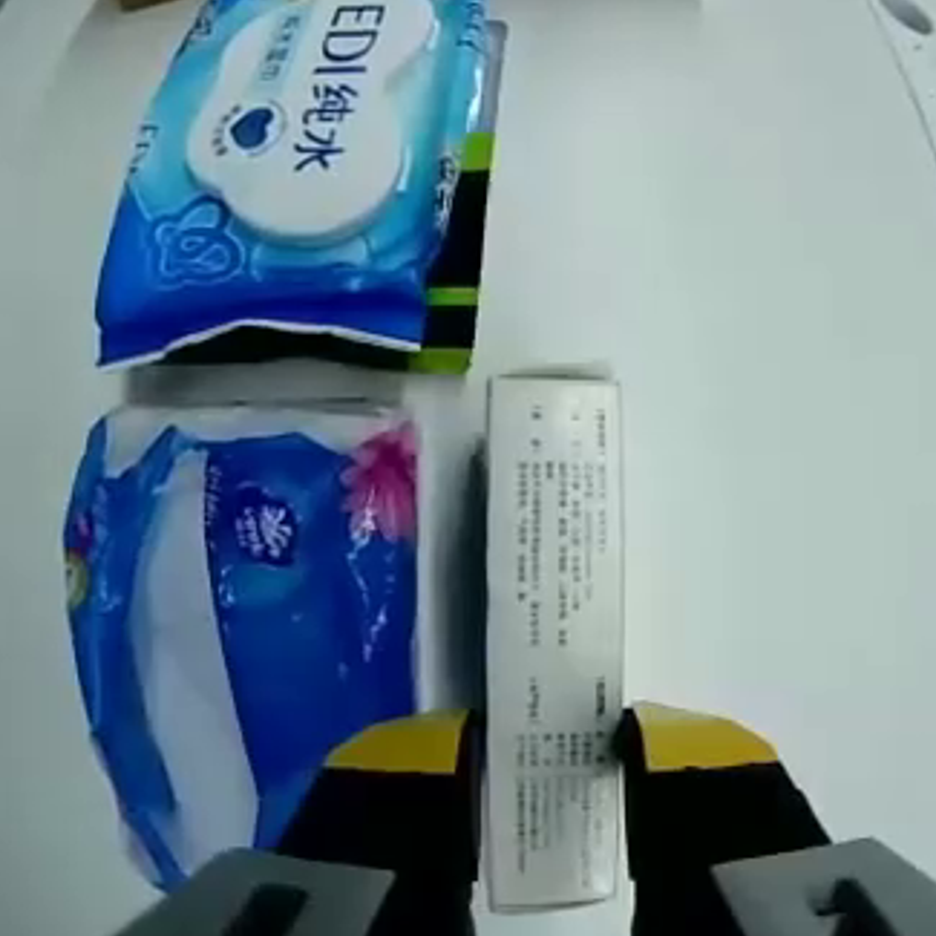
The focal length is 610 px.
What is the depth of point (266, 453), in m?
0.124
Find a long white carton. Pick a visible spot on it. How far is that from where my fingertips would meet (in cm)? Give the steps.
Where the fingertips would meet: at (599, 691), depth: about 12.8 cm
Long white carton: at (557, 442), depth: about 12.8 cm
Forward = object depth - fingertip depth = 12.8 - 12.8 = 0.0 cm
Right of the fingertips: about -1.0 cm
Down from the fingertips: about -5.6 cm
Total distance = sqrt(forward^2 + right^2 + down^2) = sqrt(0.0^2 + (-1.0)^2 + (-5.6)^2) = 5.7 cm
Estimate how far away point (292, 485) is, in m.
0.124
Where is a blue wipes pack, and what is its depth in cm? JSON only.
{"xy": [312, 110], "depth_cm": 15.4}
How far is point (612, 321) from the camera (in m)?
0.193
